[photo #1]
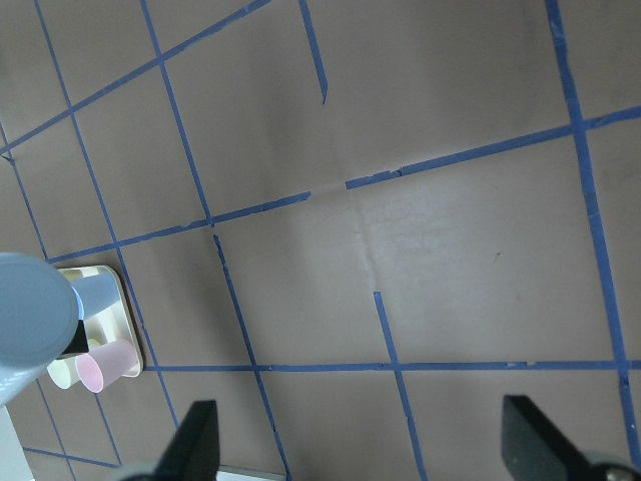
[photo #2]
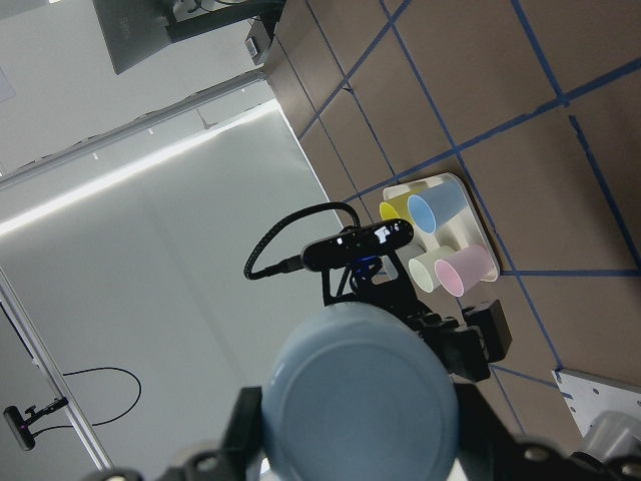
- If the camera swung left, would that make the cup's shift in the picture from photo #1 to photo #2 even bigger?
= yes
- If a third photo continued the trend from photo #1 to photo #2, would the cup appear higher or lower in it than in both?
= higher
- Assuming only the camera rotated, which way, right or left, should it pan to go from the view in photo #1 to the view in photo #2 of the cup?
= left
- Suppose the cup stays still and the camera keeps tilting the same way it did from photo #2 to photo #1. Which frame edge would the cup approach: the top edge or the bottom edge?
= the bottom edge
